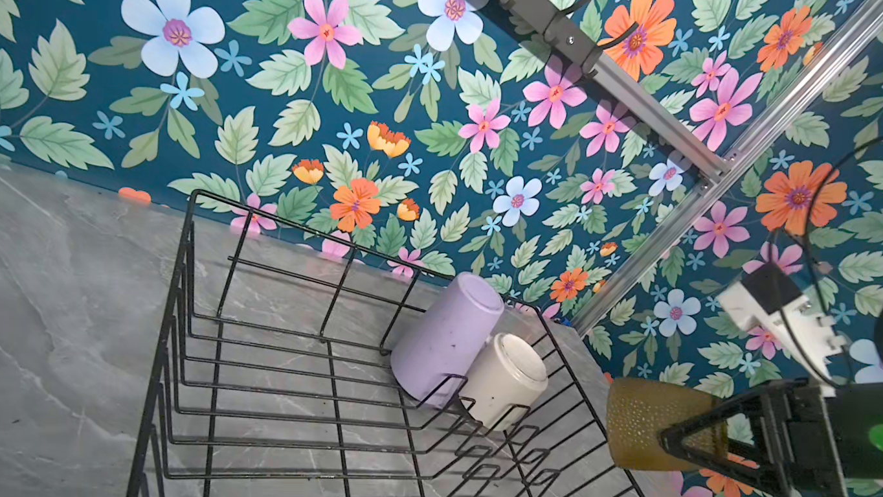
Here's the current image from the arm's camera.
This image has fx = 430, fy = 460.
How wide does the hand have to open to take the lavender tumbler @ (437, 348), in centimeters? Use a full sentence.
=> A grasp on the lavender tumbler @ (437, 348) requires a jaw opening of about 7.2 cm.
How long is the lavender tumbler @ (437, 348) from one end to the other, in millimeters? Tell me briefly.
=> End to end, the lavender tumbler @ (437, 348) spans about 147 mm.
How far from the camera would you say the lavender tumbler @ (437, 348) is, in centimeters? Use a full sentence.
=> In camera coordinates, the lavender tumbler @ (437, 348) has a depth of 46.5 cm.
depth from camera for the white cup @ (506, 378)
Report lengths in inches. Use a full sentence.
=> In camera coordinates, the white cup @ (506, 378) has a depth of 19.2 in.
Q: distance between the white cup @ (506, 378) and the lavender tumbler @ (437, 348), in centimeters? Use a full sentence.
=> As the crow flies, the white cup @ (506, 378) to the lavender tumbler @ (437, 348) is 8.7 cm.
